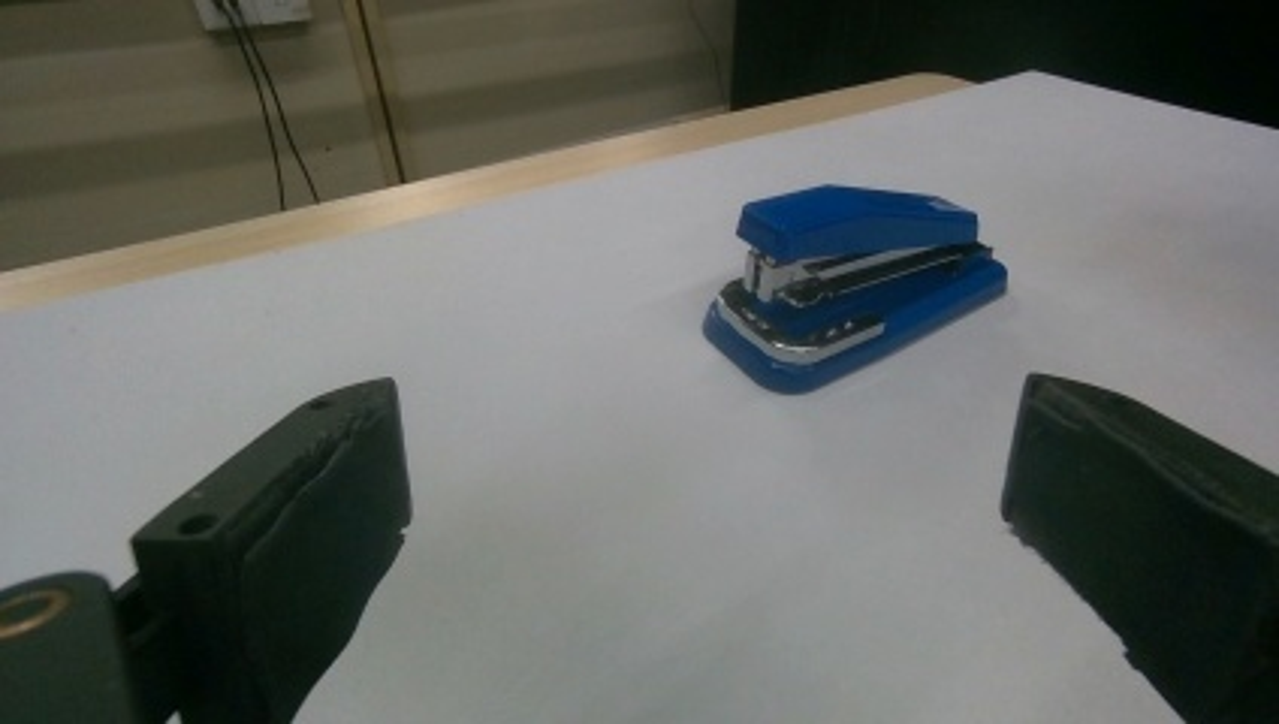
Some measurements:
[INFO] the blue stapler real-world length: 4.4 in.
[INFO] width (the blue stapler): 2.7 in.
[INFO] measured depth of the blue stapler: 9.9 in.
